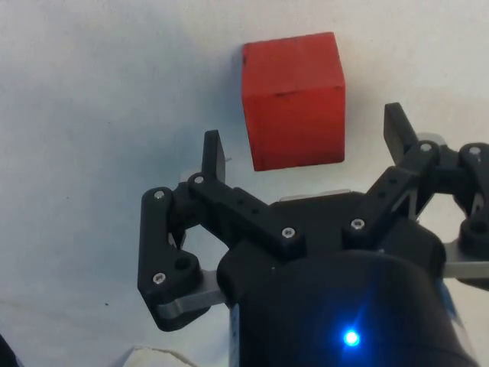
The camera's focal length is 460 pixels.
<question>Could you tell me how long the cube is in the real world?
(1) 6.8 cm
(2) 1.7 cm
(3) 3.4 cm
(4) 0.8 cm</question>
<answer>1</answer>
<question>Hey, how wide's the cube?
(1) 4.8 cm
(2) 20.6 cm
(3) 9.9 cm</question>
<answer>1</answer>
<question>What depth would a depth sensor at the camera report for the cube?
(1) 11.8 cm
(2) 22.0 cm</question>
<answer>2</answer>
